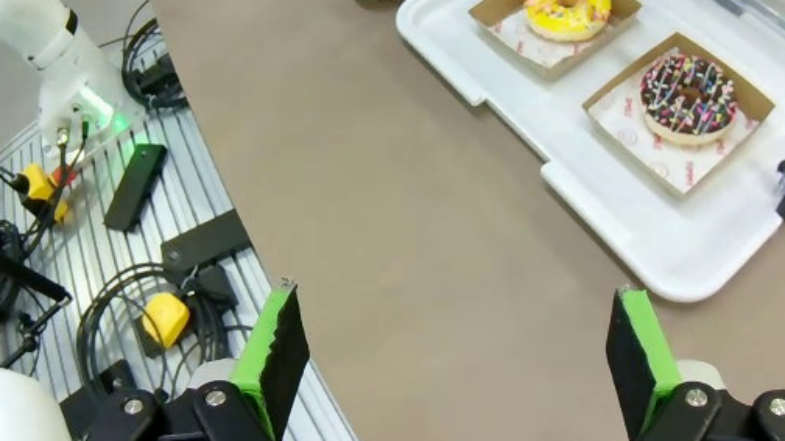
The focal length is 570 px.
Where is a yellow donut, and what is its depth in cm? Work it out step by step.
Pixel: (569, 5)
Edge pixels: (525, 7), (611, 7)
Size in the image = 611 - 525 = 86 px
Real size ≈ 9.3 cm
Distance = focal length * real size / size in the image = 570 * 9.3 / 86 = 61.6 cm
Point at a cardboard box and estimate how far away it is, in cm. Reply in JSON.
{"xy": [675, 165], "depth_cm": 47.8}
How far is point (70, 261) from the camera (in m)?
0.754
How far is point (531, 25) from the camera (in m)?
0.592
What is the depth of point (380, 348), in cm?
45.2
